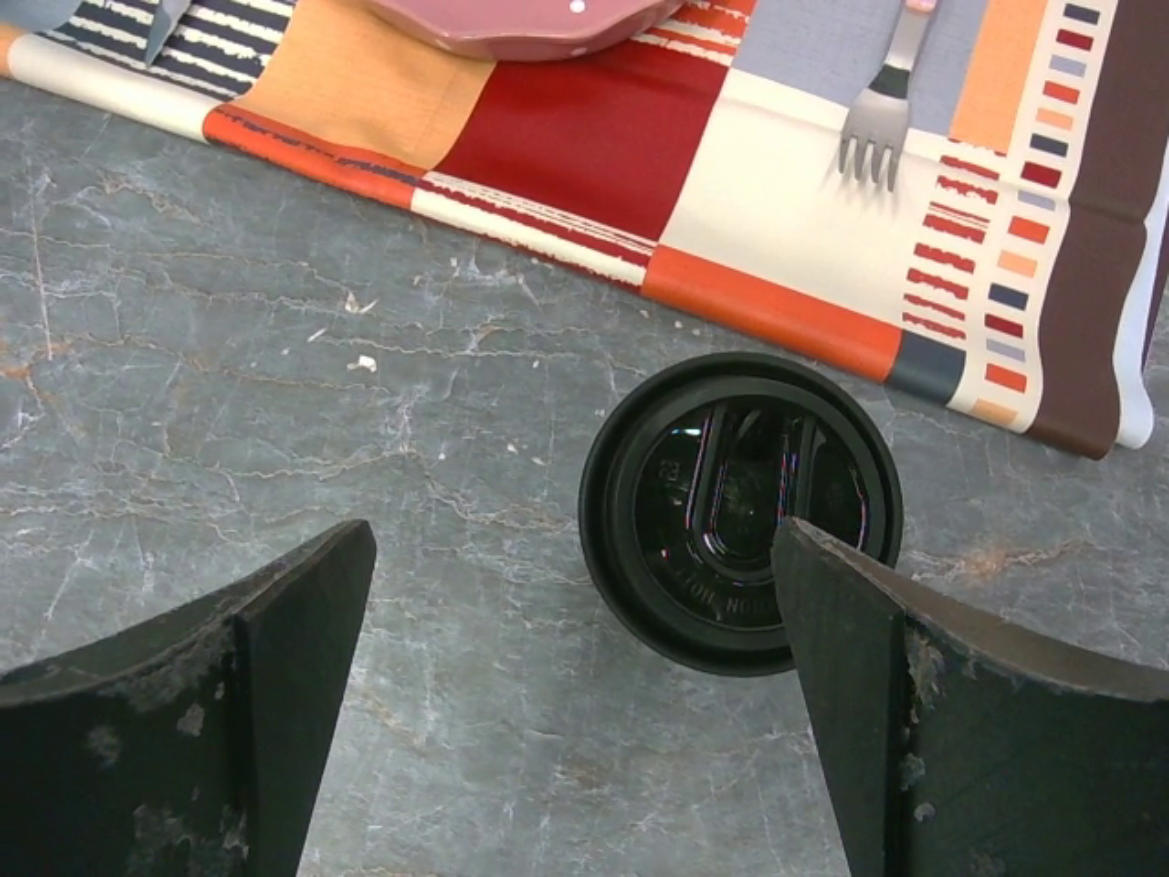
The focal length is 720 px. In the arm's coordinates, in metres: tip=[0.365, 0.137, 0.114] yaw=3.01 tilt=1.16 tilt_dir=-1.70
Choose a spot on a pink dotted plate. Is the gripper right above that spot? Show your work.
Pink dotted plate: pixel (477, 28)
Where the gripper would land: (579, 586)
Error right in the image ≈ -0.039 m
Error up in the image ≈ 0.219 m
Image right, in the arm's axes = (cos(yaw), sin(yaw)) = (cos(3.01), sin(3.01)) = (-0.991, 0.131)
Image up, in the arm's axes = (-sin(yaw), cos(yaw)) = (-0.131, -0.991)
Move = error right * image right + error up * image up = -0.039 * (-0.991, 0.131) + 0.219 * (-0.131, -0.991) = (0.010, -0.222) m
New position = tip + move = (0.365, 0.137) + (0.010, -0.222) = (0.375, -0.085) m
Length of the move = sqrt(0.010^2 + (-0.222)^2) = 0.222 m
Lined up (within 0.02 m)? 0.222 >= 0.02, so no
